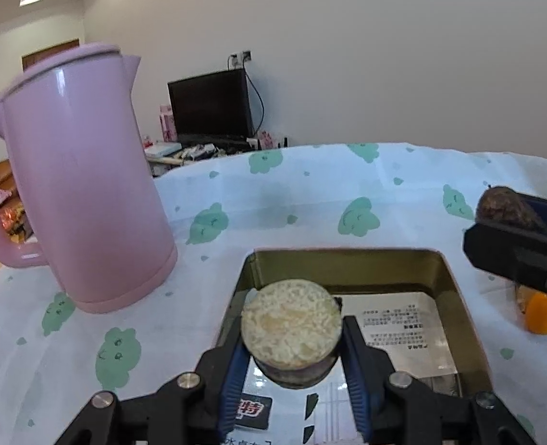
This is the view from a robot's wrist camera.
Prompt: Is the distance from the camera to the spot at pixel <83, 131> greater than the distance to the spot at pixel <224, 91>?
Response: nope

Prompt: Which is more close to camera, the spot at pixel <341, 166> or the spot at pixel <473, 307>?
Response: spot at pixel <473, 307>

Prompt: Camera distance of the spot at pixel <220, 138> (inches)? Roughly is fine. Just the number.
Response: 74

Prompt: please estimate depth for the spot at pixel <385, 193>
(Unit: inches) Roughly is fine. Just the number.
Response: 14

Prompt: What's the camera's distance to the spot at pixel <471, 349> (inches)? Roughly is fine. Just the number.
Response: 5

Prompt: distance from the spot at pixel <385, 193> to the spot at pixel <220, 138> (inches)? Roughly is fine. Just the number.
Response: 66

